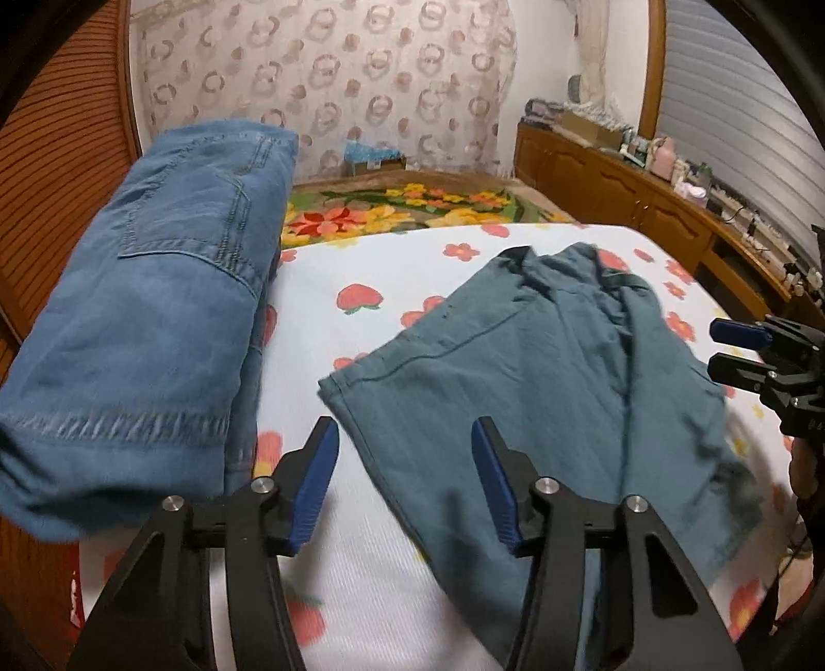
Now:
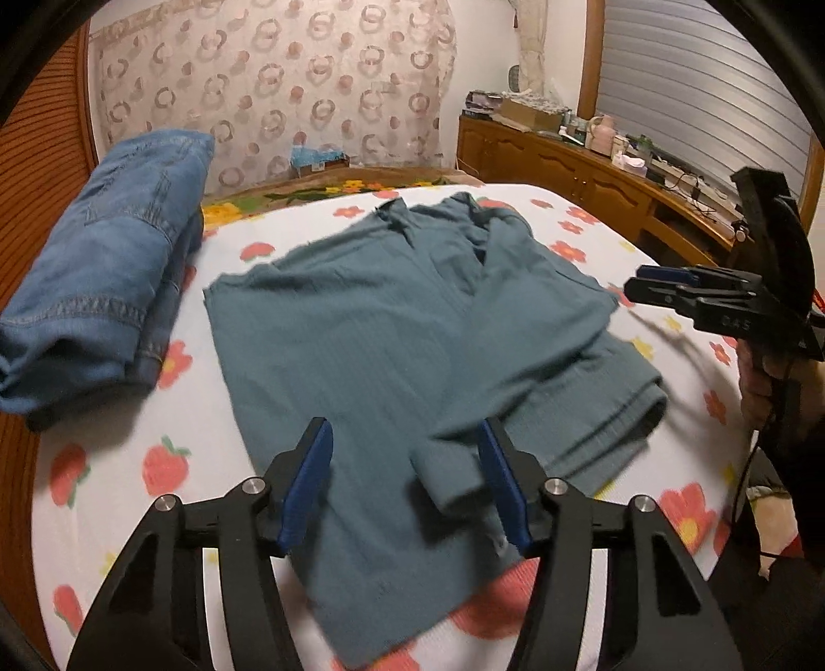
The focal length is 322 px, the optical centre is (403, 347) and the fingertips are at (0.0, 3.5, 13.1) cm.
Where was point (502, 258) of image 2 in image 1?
[651, 353]
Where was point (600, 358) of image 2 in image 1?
[725, 481]
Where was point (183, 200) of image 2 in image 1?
[267, 226]
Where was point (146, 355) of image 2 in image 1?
[235, 469]
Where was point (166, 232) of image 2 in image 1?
[251, 284]
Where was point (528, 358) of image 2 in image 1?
[682, 489]
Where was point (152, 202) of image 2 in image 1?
[227, 234]
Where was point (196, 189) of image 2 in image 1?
[281, 208]
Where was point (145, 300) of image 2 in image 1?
[230, 397]
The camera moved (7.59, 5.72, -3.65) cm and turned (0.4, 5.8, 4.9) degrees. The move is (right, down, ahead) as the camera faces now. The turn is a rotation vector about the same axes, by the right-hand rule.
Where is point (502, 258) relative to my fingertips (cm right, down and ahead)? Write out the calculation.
Same point in image 1: (651, 353)
Lens distortion: too large to triangulate
Estimated depth ~ 22.6 cm
Right of the camera ~ 7.4 cm
Down from the camera ~ -6.6 cm
Offset = (right, down, depth) - fingertips = (7.4, -6.6, 22.6) - (0.0, 3.5, 13.1) = (7.4, -10.1, 9.5) cm
Would closing now pinch that exact spot? no
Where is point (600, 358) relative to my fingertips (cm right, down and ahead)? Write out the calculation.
Same point in image 1: (725, 481)
Lens distortion: too large to triangulate
Estimated depth ~ 15.7 cm
Right of the camera ~ 11.1 cm
Down from the camera ~ 0.6 cm
Offset = (right, down, depth) - fingertips = (11.1, 0.6, 15.7) - (0.0, 3.5, 13.1) = (11.1, -2.9, 2.6) cm
Would closing now pinch that exact spot? no
